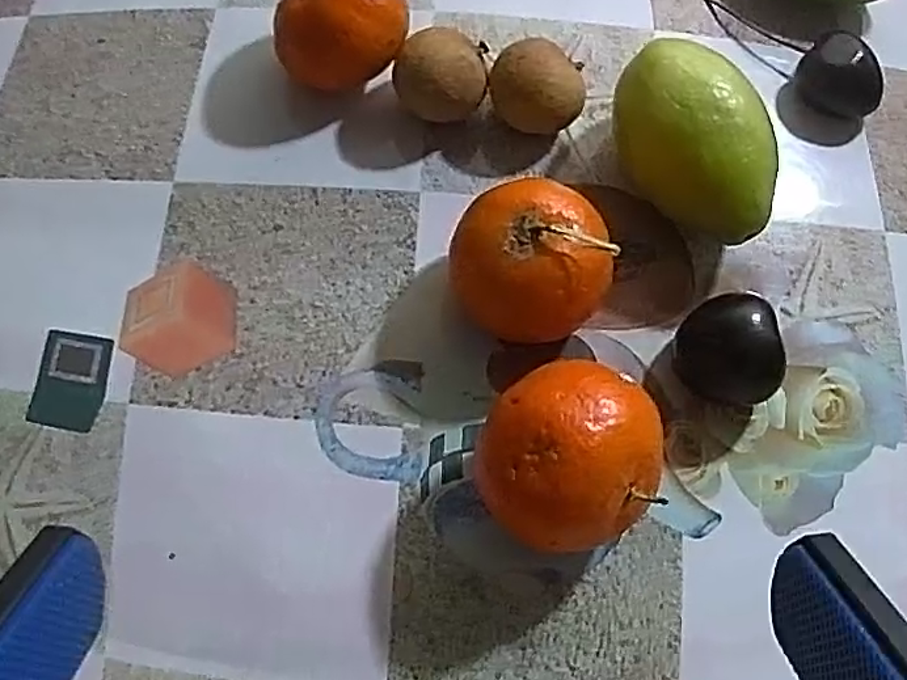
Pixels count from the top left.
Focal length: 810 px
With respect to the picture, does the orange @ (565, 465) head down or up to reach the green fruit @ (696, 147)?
up

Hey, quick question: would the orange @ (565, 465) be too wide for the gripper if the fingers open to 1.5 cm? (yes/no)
Yes.

